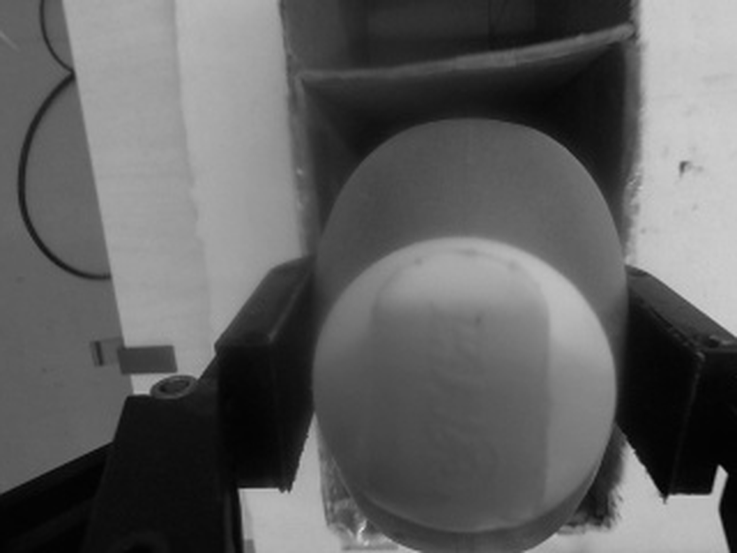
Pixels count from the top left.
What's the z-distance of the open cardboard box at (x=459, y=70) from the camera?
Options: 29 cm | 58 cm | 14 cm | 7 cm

14 cm

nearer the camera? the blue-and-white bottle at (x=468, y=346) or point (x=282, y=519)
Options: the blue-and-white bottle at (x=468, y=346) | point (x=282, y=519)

the blue-and-white bottle at (x=468, y=346)

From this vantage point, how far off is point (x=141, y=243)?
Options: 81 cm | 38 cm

38 cm

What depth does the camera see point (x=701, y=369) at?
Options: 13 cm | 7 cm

7 cm

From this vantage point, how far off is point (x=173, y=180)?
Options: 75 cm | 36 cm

36 cm

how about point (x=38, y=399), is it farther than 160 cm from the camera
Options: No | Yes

No

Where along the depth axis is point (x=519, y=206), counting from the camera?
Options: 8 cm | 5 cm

8 cm

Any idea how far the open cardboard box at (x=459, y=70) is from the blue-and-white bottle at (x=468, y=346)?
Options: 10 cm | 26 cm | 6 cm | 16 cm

10 cm

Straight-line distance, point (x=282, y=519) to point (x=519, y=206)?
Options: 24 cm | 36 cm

36 cm

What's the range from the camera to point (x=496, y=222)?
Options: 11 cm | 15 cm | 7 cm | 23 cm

7 cm

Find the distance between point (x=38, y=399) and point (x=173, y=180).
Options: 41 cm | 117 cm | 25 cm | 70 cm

117 cm

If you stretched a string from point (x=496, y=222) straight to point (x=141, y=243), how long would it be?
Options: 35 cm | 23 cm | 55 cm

35 cm

